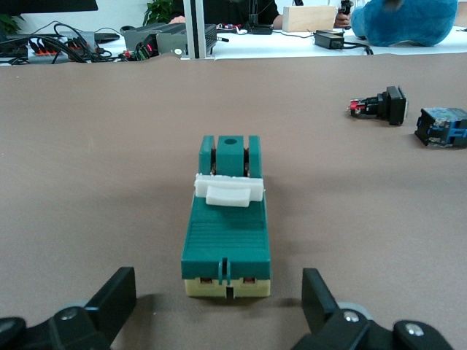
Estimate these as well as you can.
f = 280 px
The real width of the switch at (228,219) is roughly 0.04 m.
